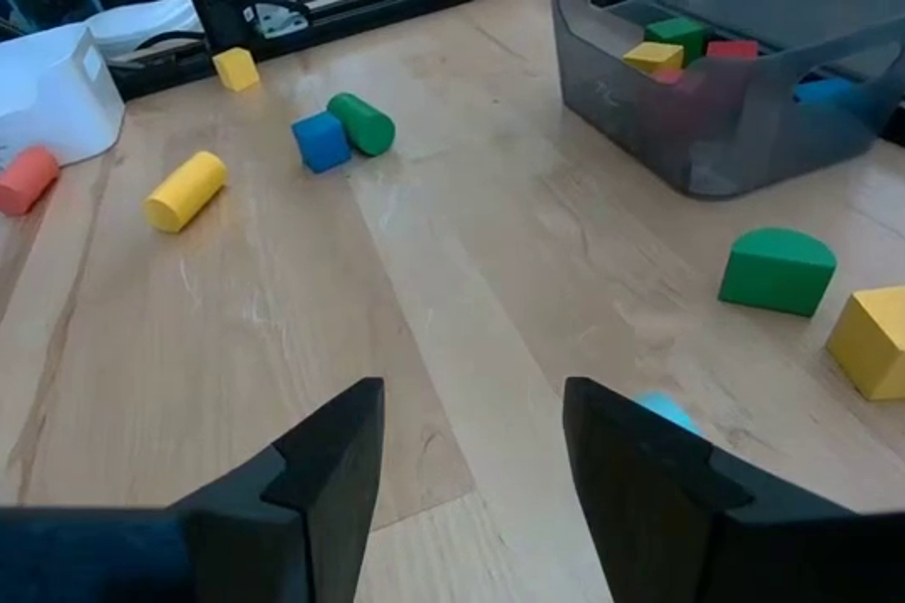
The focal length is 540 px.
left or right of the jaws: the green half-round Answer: right
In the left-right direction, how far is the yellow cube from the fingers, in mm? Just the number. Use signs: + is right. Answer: +156
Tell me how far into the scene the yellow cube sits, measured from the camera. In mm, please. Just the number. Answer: 187
